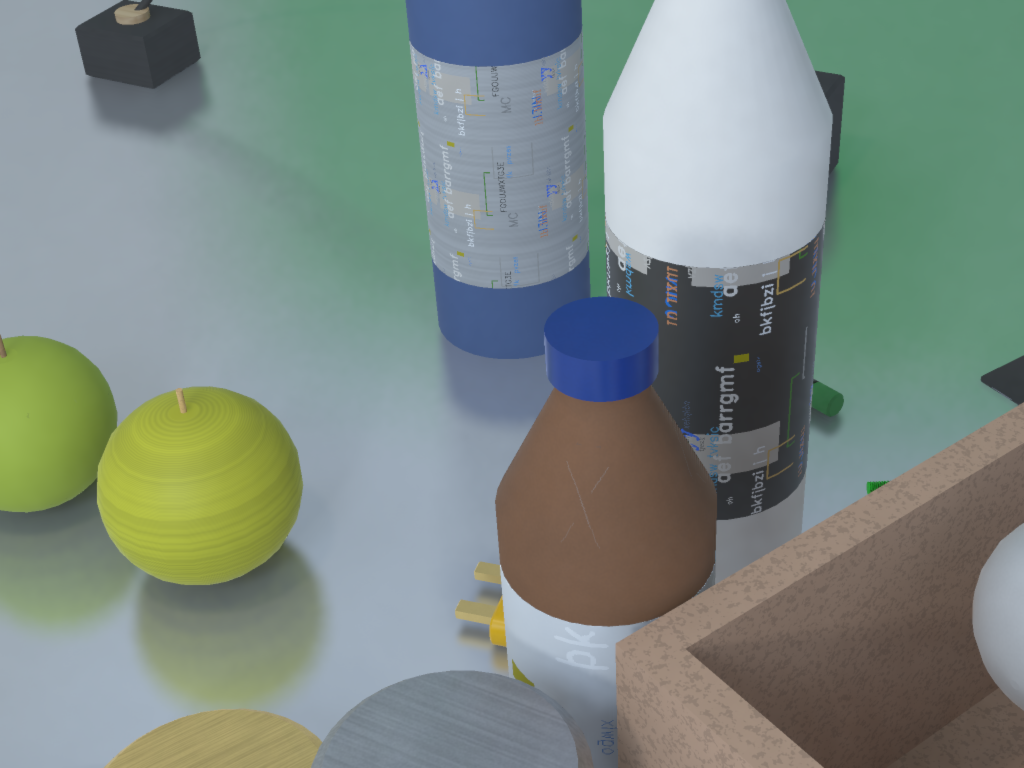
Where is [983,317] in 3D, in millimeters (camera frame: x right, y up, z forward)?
(226, 32, 730)

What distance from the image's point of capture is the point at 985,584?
0.43 meters

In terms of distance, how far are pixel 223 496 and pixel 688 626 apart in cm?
22.1

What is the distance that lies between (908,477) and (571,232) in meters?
0.28

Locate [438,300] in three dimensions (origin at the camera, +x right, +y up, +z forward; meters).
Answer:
(-0.035, 0.040, 0.734)

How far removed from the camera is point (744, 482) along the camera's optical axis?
1.817 ft

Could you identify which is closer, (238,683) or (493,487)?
(238,683)

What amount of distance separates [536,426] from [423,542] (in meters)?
0.22

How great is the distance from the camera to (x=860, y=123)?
2.947 ft

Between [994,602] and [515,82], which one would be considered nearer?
[994,602]

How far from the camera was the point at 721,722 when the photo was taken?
1.255ft

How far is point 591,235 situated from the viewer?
31.96 inches

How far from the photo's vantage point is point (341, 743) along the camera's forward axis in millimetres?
397

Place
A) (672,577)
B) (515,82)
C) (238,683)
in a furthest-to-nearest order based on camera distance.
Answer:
(515,82) > (238,683) > (672,577)

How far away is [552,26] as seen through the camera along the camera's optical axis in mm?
634

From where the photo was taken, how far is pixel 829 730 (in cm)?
47.5

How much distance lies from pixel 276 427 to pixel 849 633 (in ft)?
0.80

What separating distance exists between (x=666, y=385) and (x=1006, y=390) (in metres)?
0.22

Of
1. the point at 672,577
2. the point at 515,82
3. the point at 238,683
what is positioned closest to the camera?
the point at 672,577

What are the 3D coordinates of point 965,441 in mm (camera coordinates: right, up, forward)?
(139, -18, 467)

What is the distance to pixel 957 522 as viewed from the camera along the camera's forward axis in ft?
1.52

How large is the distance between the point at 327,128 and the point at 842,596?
577 millimetres
